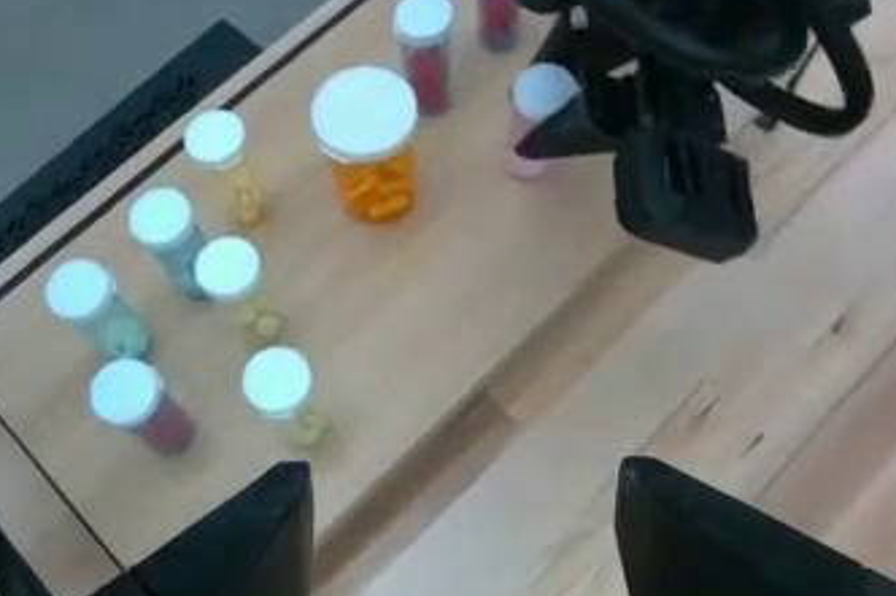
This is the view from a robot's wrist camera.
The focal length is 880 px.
The white round cap at (125, 392) is roughly 3 centimetres across.
The distance from the camera to the white round cap at (125, 392) comes out to 34 centimetres.
